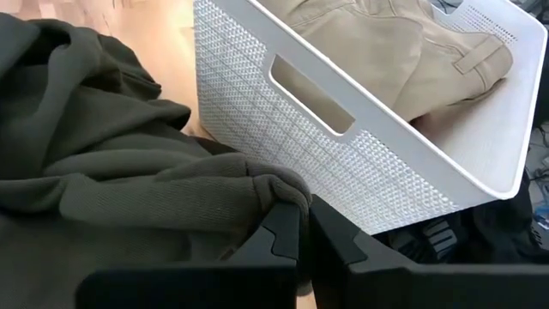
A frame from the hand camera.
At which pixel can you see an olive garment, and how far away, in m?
[274, 190], 0.100 m

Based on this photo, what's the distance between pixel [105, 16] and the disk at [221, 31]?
not visible

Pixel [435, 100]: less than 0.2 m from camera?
no

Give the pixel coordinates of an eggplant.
no eggplant in view

